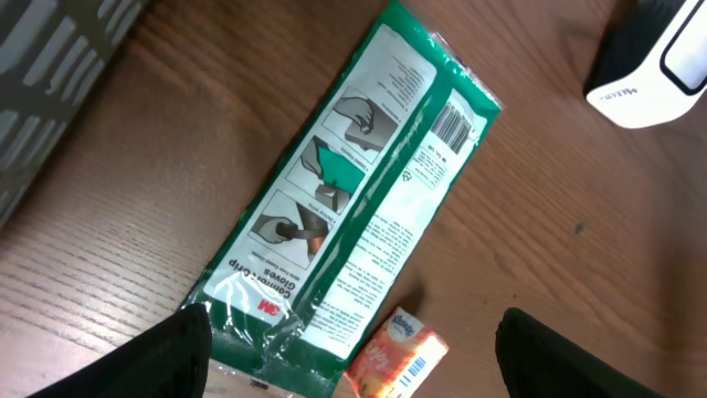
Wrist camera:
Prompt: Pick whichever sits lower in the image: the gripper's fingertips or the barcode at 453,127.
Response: the gripper's fingertips

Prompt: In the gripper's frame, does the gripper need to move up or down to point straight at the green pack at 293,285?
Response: down

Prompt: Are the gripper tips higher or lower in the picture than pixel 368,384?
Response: higher

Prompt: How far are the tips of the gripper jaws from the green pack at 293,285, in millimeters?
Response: about 179 millimeters

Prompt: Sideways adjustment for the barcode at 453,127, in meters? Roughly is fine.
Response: right: 0.08 meters

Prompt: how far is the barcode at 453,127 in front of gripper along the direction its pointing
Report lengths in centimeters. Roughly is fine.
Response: about 23 centimeters

